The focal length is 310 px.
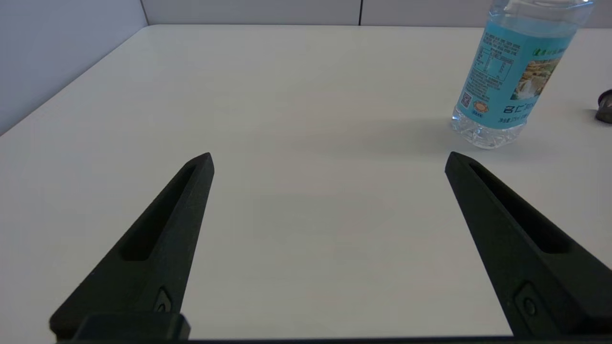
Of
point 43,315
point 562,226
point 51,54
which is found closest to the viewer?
point 43,315

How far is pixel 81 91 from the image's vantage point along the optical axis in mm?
394

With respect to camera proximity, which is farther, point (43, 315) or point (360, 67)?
point (360, 67)

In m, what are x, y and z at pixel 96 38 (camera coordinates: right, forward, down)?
(-0.323, 0.460, -0.208)

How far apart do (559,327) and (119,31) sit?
2.105ft

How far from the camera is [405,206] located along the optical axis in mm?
244

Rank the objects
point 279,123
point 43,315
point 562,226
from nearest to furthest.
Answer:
point 43,315
point 562,226
point 279,123

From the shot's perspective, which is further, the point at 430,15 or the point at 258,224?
the point at 430,15

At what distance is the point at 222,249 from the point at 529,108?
287 mm

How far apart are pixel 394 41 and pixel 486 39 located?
0.297 metres

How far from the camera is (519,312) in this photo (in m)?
0.077

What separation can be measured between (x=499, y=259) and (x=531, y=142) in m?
0.285

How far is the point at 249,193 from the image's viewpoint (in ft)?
0.836

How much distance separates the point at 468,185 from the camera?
0.342ft

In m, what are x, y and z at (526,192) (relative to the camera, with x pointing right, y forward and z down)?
(0.180, 0.256, 0.014)

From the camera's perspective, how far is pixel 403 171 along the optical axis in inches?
10.85

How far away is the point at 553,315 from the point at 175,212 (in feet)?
0.309

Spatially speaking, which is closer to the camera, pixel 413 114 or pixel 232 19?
pixel 413 114

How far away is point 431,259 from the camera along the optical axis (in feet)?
0.682

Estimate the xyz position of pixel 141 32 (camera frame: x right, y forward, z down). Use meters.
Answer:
(-0.316, 0.572, -0.270)

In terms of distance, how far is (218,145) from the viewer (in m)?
0.304

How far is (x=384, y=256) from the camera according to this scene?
21.0cm

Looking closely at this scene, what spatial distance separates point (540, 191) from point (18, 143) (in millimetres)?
491
